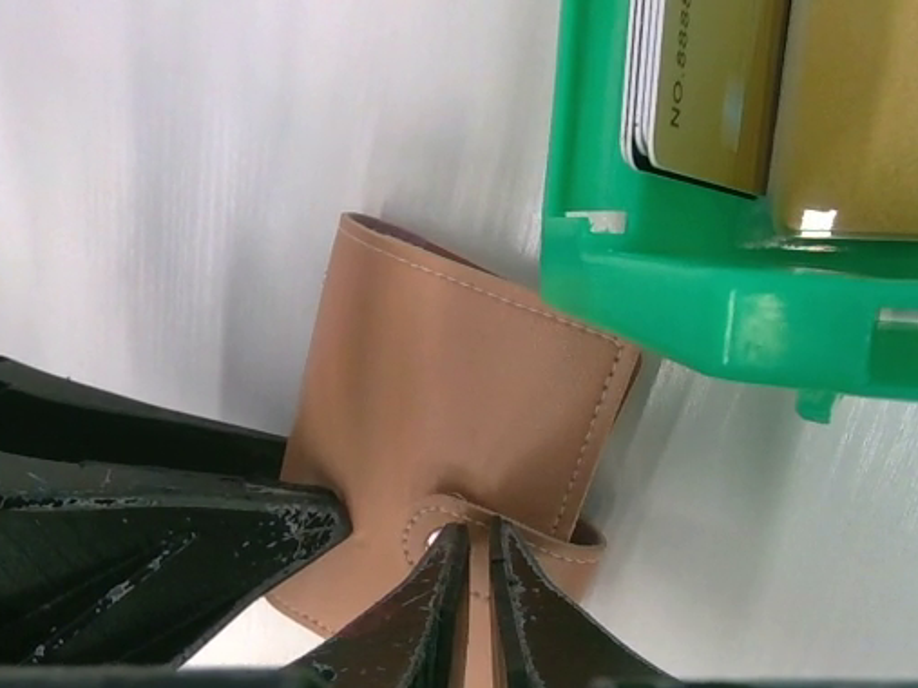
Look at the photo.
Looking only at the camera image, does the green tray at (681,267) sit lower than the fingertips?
No.

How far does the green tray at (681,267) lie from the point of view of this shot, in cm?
7.3 centimeters or so.

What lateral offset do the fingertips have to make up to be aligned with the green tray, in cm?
2.3 centimeters right, more or less.

